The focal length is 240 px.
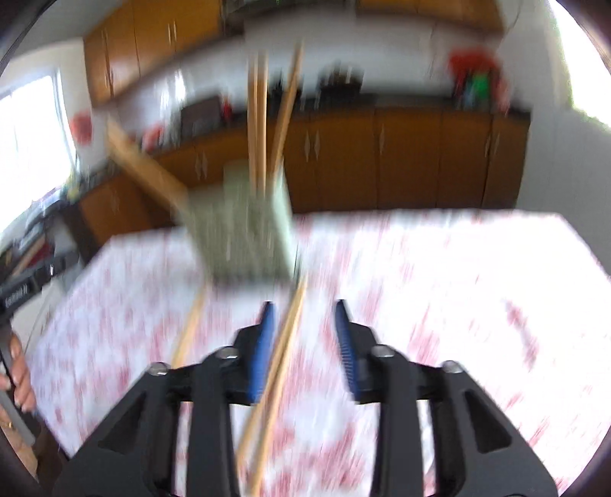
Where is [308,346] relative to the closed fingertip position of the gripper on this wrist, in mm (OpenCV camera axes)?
(3, 70, 112)

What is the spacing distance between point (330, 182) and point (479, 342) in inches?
52.15

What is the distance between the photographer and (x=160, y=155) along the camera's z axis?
140.0 centimetres

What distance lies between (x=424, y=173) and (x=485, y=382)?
54.82 inches

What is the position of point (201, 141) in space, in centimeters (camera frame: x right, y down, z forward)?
(-67.6, -69.6, 132.2)

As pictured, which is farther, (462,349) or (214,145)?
(214,145)

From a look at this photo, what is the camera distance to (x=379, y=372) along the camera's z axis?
0.070 meters

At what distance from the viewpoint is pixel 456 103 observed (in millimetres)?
1220

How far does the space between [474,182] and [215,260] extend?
1.632 metres

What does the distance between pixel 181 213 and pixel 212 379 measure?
0.224 meters

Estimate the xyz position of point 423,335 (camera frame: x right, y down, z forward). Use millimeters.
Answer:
(130, 95, 224)

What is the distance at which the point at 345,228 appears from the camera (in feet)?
1.338

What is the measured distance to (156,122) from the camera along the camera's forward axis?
1.763m

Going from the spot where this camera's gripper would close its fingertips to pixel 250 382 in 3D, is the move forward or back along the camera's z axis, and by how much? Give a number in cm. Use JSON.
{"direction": "back", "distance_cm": 6.4}

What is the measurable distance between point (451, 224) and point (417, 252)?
117 millimetres

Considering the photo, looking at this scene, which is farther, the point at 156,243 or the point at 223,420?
the point at 156,243

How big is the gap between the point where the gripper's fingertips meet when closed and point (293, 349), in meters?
0.133

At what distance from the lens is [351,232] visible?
396 mm

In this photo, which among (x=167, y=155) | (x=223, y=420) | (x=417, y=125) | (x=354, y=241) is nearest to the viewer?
(x=223, y=420)

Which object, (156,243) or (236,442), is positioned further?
(156,243)

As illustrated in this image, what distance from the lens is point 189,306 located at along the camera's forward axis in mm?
311

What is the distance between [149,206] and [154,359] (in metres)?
1.924

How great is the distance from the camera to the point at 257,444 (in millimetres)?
157

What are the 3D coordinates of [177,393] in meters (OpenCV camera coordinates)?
(-0.043, 0.049, 0.060)

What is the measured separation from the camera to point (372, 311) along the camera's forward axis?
265 millimetres

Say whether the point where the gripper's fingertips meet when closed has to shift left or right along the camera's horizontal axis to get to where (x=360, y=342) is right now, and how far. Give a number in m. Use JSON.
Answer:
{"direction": "right", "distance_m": 0.020}

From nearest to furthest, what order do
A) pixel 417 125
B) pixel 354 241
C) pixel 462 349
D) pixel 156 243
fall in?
pixel 462 349 → pixel 354 241 → pixel 156 243 → pixel 417 125
